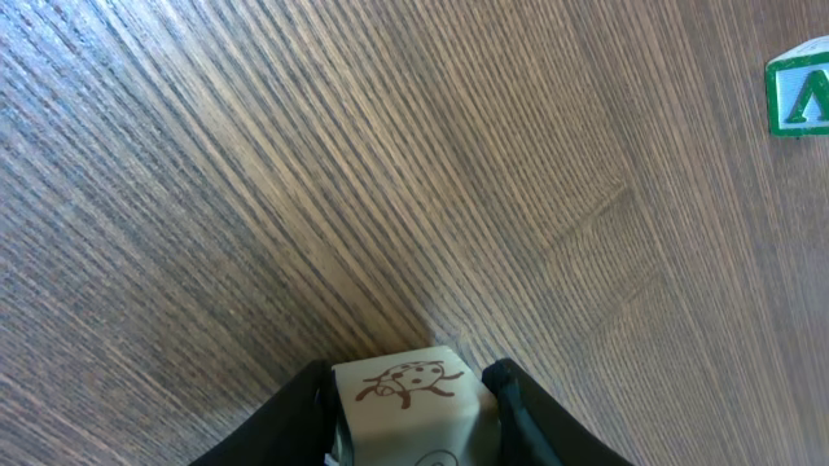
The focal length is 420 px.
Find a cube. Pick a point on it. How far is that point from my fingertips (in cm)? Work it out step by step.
Where the fingertips would meet: pixel (412, 382), depth: about 9.5 cm
Cube: pixel (419, 416), depth: about 8.0 cm
Forward = object depth - fingertip depth = 8.0 - 9.5 = -1.5 cm
Right of the fingertips: about 0.1 cm
Down from the fingertips: about 0.1 cm
Straight-line distance = sqrt(forward^2 + right^2 + down^2) = sqrt((-1.5)^2 + 0.1^2 + 0.1^2) = 1.5 cm
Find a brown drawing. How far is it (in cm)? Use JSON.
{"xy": [409, 377], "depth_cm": 9.2}
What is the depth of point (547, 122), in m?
0.120
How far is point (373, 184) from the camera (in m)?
0.101
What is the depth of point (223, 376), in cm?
9.3
